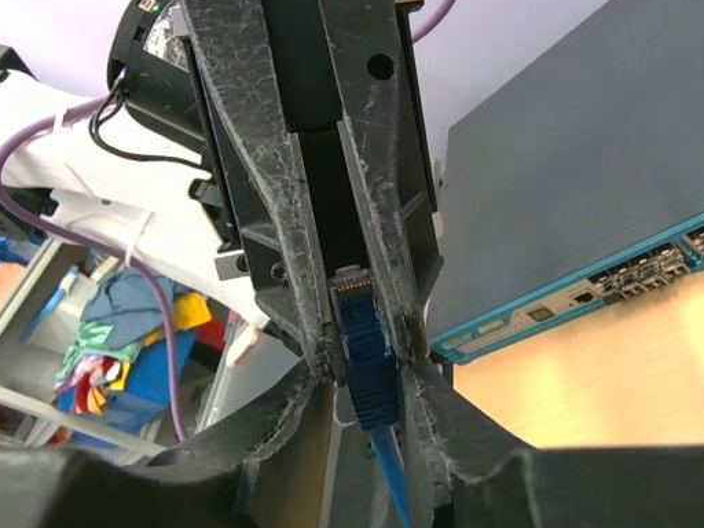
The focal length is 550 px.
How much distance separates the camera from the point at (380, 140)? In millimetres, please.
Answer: Roughly 134 millimetres.
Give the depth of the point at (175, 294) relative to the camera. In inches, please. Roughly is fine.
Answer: I'd estimate 69 inches.
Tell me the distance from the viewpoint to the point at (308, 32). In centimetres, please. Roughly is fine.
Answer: Estimated at 16 centimetres.
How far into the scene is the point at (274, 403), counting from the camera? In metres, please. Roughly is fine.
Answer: The point at (274, 403) sits about 0.10 metres away.
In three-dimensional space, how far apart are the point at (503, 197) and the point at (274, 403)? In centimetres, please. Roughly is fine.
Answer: My estimate is 40 centimetres.
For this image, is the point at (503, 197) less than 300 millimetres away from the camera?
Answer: no
